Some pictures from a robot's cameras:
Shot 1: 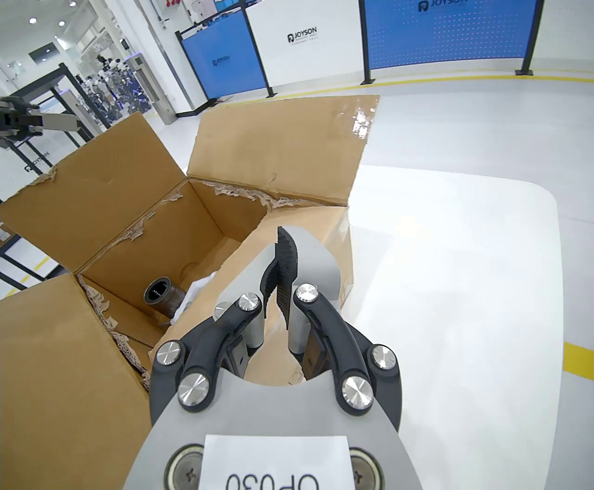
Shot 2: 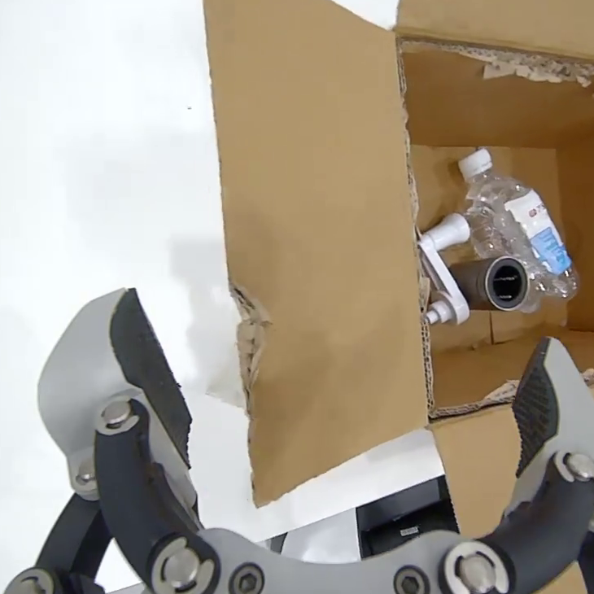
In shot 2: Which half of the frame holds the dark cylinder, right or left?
right
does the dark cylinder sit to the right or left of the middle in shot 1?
left
